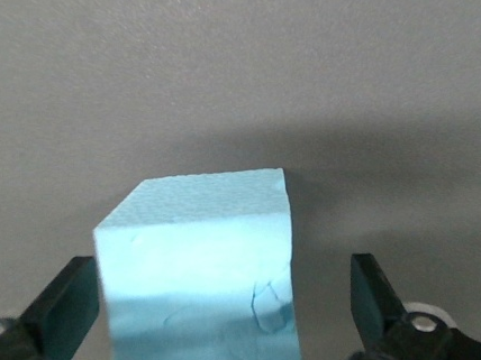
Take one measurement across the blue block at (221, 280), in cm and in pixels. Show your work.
True size ≈ 5.3 cm
Opposite edges: (104, 289), (290, 275)
Apparent size = √((290 − 104)² + (289 − 275)²) = 187 px
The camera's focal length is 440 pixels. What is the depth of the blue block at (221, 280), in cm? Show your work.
Depth = focal length × true size / apparent size = 440 × 5.3 / 187 = 12.5 cm
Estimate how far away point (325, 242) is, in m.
0.188
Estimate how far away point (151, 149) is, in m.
0.186
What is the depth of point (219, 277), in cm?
12.3
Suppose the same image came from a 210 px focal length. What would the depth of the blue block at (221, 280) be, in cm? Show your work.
Depth = focal length × true size / apparent size = 210 × 5.3 / 187 = 6.0 cm
